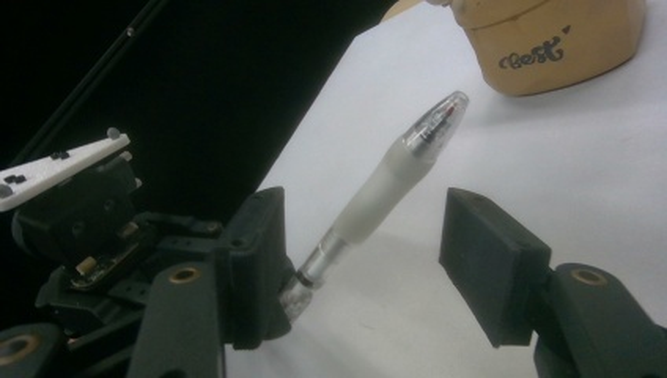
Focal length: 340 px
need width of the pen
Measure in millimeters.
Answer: Something like 10 mm.
